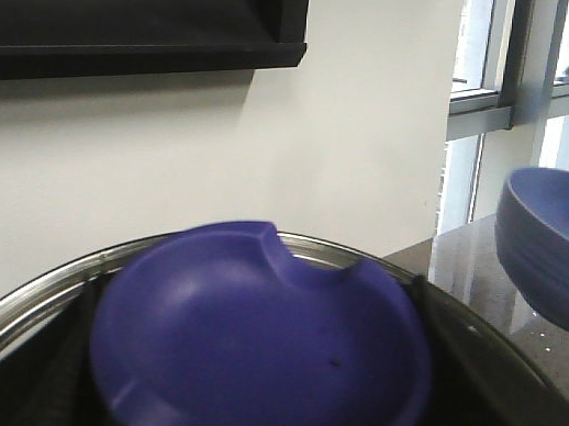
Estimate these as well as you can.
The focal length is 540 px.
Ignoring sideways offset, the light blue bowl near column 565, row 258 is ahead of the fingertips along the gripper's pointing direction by 0.176 metres.
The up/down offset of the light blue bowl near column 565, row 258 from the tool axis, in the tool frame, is 0.091 metres down.
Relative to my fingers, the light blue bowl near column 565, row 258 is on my right.
